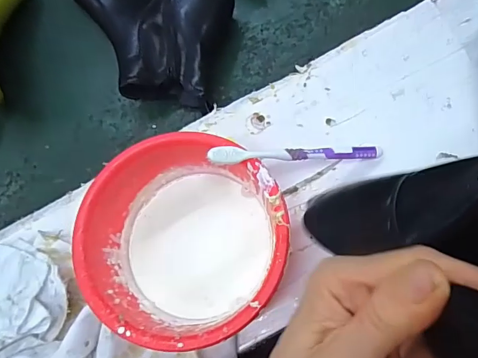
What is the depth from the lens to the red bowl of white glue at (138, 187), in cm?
40.0
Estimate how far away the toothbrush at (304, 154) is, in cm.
39.4
